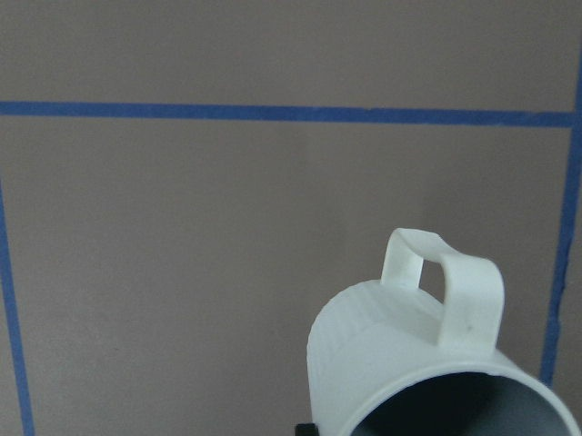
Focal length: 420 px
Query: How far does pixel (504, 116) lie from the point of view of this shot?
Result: 25.0 centimeters.
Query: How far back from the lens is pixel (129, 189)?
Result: 28.0 centimeters.
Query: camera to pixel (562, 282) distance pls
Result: 27.2 centimeters.
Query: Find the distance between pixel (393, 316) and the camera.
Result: 16.2 centimeters.
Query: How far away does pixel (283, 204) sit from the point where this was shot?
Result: 27.3 centimeters.
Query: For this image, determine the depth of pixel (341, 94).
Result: 25.5 centimeters.
